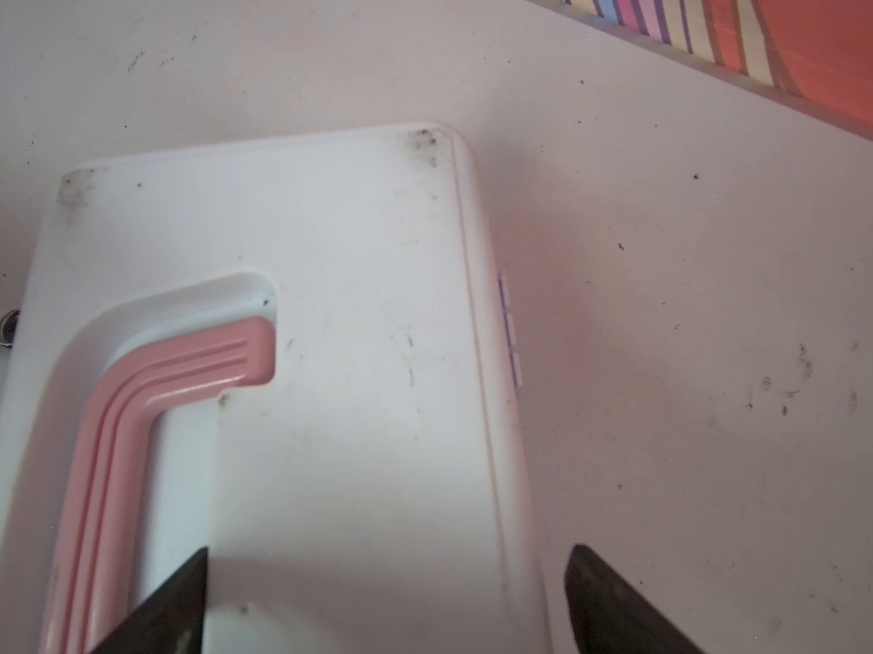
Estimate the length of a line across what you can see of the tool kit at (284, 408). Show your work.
Physical size ≈ 13.3 cm
Edges: (2, 408), (516, 408)
Apparent size = 516 - 2 = 514 px
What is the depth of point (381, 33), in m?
0.306
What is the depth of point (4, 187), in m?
0.291
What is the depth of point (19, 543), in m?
0.094
